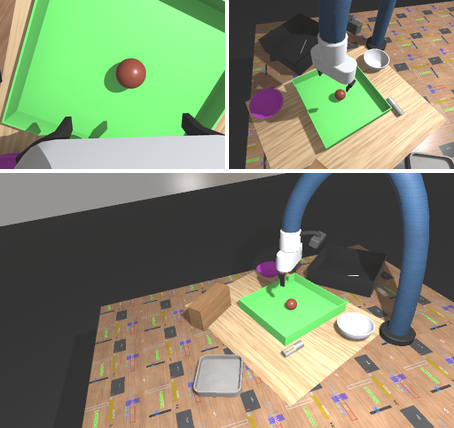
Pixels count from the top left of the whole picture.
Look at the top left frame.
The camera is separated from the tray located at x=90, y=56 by 9.4 inches.
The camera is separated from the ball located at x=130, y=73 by 8.2 inches.
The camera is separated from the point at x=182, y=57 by 9.5 inches.
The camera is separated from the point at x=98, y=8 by 8.7 inches.
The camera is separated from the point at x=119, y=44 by 9.3 inches.
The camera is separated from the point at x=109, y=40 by 9.2 inches.
